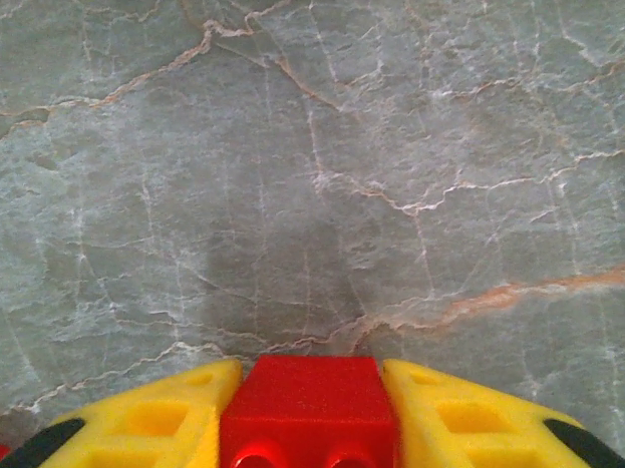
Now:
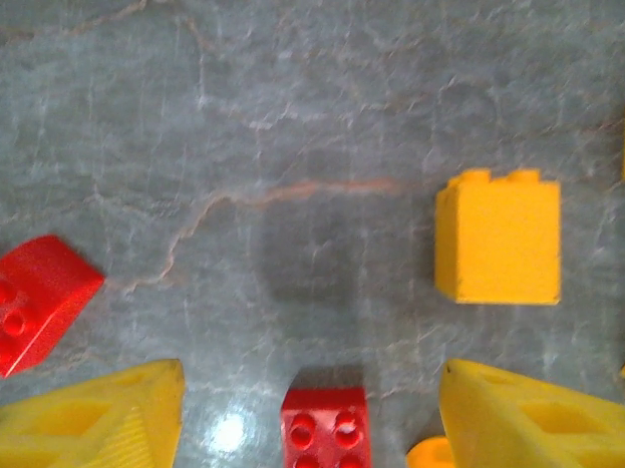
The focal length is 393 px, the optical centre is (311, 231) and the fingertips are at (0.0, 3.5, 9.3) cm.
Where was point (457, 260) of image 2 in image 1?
out of view
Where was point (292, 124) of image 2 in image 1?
[470, 197]
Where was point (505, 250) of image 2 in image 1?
out of view
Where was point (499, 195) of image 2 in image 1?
out of view
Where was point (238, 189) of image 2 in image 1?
[400, 309]
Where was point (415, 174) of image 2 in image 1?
out of view
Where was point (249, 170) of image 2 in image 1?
[413, 278]
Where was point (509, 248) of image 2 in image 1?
out of view
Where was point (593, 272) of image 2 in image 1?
out of view
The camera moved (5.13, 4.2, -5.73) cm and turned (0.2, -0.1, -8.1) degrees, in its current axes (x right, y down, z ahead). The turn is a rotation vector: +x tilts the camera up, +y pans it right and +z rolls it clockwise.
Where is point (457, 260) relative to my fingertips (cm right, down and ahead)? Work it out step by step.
Same point in image 1: out of view, so can't triangulate
Estimated depth ≈ 12.5 cm
Right of the camera = (x − centre x) × depth / focal length = (457 − 311) × 12.5 / 393 = 4.6 cm
Down from the camera = (y − centre y) × depth / focal length = (260 − 231) × 12.5 / 393 = 0.9 cm
Offset = (right, down, depth) − fingertips = (4.6, 0.9, 12.5) − (0.0, 3.5, 9.3) = (4.6, -2.6, 3.2) cm
Would closing now pinch that exact spot? no
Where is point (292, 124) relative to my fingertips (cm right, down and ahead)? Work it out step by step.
Same point in image 1: (470, 197)
Lens distortion: small
With the camera's turn undone = (470, 197) rotated by (-0.2, 0.1, 8.1) degrees = (474, 221)
Shift in x = 474 − 292 = 182 px
Pixels from centre = 474 − 311 = 163 px
Depth = (focal length × move right − pixels from centre × move ahead) / shift = (393 × 5.13 − 163 × (-5.73)) / 182 = (2016.09 − (-933.99)) / 182 = 2950.08 / 182 = 16.2 cm
Right of the camera = (x − centre x) × depth / focal length = (292 − 311) × 16.2 / 393 = -0.8 cm
Down from the camera = (y − centre y) × depth / focal length = (124 − 231) × 16.2 / 393 = -4.4 cm
Offset = (right, down, depth) − fingertips = (-0.8, -4.4, 16.2) − (0.0, 3.5, 9.3) = (-0.8, -7.9, 6.9) cm
Would closing now pinch that exact spot? no
